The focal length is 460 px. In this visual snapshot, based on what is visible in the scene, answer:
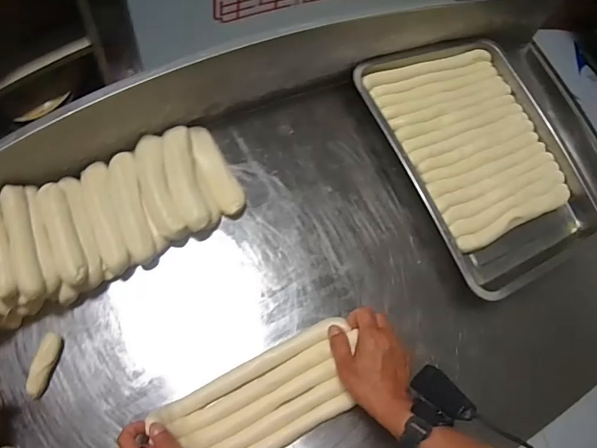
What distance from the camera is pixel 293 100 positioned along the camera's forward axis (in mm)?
663

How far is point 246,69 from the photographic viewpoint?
1.929 feet

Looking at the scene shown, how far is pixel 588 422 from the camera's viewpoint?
1.487 m

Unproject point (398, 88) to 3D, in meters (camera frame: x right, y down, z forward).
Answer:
(0.146, -0.208, 0.672)

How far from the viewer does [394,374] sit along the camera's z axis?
48.2 cm

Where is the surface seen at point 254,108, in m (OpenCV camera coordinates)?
(-0.064, -0.166, 0.647)

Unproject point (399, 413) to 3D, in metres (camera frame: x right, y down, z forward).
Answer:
(0.104, 0.197, 0.446)

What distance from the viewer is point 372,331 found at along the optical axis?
0.510 metres

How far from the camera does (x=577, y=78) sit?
1636 millimetres

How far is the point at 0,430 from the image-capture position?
45.4 centimetres

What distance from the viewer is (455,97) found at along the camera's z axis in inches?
26.97

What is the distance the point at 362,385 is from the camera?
1.552 feet
